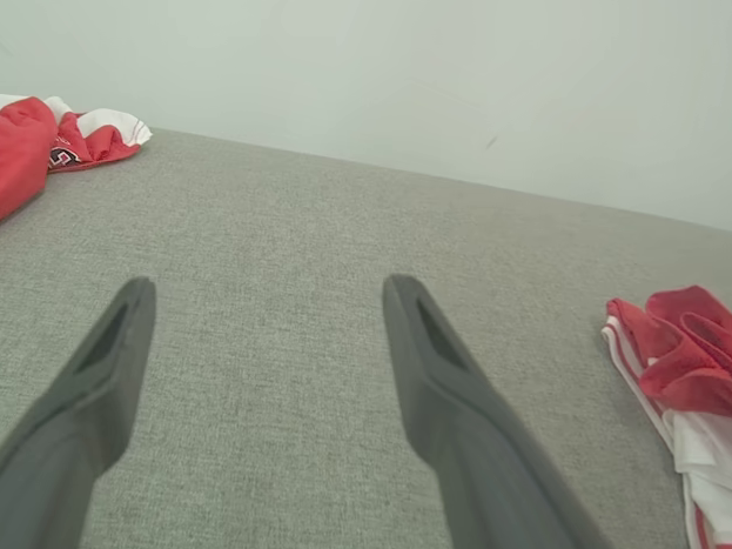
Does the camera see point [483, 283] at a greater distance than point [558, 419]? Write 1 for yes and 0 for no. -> 1
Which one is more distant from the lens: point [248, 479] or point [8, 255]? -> My answer is point [8, 255].
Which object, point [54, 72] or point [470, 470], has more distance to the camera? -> Point [54, 72] is further.
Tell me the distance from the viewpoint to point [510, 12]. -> The depth is 25.1 inches.
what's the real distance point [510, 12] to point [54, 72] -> I'd say 20.1 inches.
